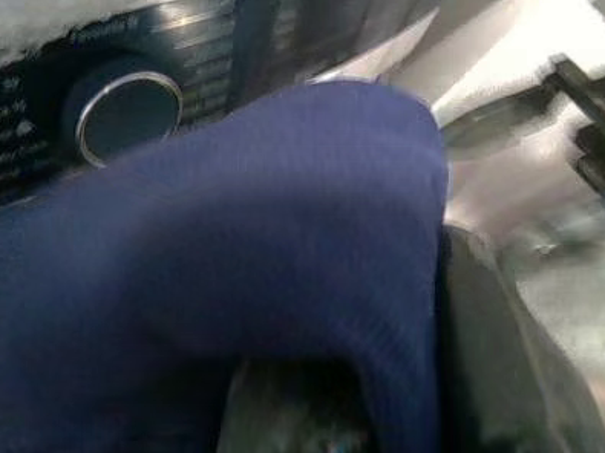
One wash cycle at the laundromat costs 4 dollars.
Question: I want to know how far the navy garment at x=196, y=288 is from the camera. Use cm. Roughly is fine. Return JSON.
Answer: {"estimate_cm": 7}

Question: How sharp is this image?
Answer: Blurry, with motion blur

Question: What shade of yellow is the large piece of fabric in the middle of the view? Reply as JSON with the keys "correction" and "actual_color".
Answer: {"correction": "The fabric is not yellow.", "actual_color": "navy blue"}

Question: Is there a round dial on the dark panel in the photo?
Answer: Yes, there is a round dial with a shiny rim on the dark panel.

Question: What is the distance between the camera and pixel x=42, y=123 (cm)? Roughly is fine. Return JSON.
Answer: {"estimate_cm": 26}

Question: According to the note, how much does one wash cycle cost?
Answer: One wash cycle costs 4 dollars.

